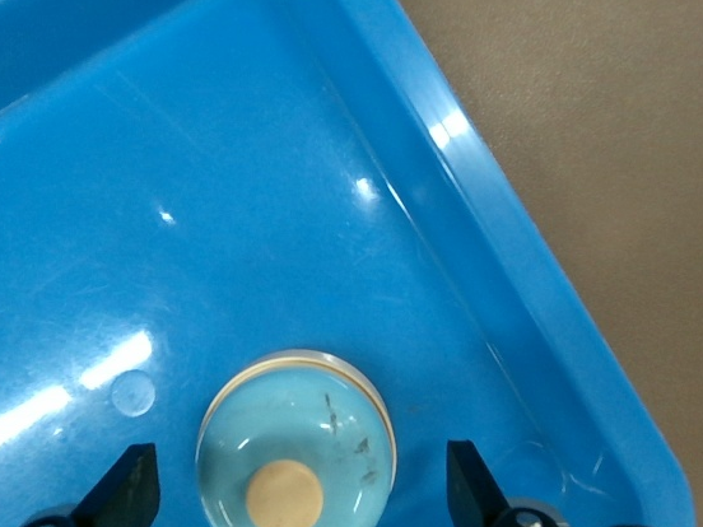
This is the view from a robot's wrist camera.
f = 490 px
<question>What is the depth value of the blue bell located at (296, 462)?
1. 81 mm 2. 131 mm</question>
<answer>2</answer>
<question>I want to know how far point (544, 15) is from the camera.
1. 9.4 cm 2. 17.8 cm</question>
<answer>2</answer>
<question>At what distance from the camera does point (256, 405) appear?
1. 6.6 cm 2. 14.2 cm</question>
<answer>2</answer>
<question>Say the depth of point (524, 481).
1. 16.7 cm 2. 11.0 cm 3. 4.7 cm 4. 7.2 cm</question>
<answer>1</answer>
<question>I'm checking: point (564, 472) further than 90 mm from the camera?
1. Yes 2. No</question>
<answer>1</answer>
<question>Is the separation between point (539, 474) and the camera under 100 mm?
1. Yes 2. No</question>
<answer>2</answer>
